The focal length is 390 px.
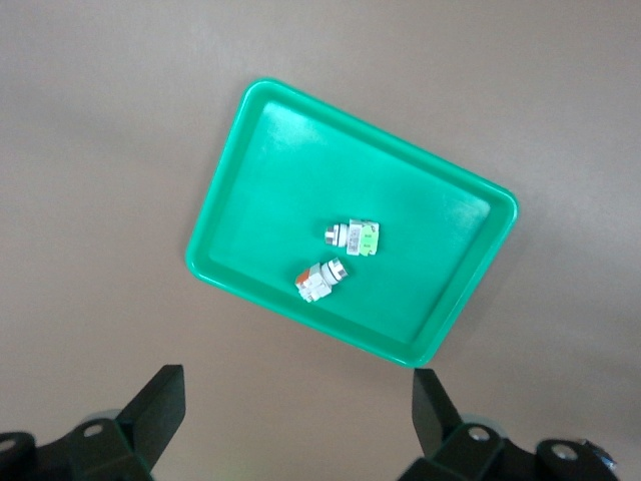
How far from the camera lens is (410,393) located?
547 mm

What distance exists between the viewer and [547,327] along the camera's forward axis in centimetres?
50.9

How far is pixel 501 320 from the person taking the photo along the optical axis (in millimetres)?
509

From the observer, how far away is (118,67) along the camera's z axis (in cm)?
43.5

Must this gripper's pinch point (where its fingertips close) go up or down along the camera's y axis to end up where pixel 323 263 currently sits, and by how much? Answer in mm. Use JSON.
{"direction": "up", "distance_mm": 39}

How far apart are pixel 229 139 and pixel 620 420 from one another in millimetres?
652

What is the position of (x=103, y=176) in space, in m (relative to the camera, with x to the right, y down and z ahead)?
(-0.270, -0.083, 0.473)

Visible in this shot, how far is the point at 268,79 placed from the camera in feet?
1.356

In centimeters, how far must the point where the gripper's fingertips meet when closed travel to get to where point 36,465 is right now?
9.1

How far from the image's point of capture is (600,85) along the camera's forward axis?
0.422 m

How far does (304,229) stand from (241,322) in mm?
156

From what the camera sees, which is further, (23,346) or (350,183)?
(23,346)

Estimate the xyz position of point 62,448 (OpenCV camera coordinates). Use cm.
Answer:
(-6.9, 5.4, 10.2)

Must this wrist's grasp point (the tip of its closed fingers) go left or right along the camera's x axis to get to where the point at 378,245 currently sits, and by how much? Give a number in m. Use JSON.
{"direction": "right", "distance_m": 0.078}

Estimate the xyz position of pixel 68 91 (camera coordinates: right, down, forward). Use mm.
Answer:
(-295, -177, 445)

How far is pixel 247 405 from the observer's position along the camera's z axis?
1.851 ft

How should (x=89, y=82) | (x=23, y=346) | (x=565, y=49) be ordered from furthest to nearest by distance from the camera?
(x=23, y=346)
(x=89, y=82)
(x=565, y=49)

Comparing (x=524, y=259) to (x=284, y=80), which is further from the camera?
(x=524, y=259)

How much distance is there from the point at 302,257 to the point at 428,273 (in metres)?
0.160

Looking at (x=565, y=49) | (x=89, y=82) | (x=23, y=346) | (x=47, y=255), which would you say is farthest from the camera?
(x=23, y=346)

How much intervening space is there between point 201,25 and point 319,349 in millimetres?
418

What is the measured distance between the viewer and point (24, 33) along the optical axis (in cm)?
42.8

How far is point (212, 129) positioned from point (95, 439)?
15.86 inches

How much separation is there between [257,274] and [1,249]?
0.340 metres

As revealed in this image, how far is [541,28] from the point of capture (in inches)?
16.05

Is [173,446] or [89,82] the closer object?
[89,82]

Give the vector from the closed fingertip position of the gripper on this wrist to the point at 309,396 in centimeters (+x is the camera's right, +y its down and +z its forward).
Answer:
(-0.9, 15.5, 39.1)
